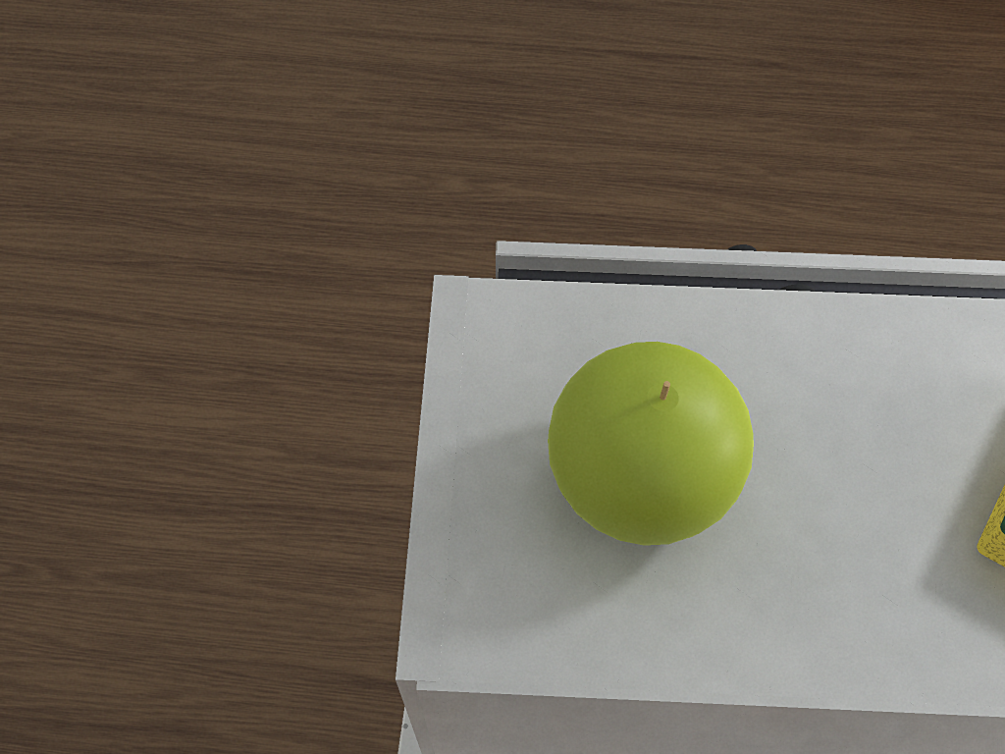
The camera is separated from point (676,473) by 0.37 m.
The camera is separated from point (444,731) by 0.47 m.
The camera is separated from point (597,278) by 0.67 m.
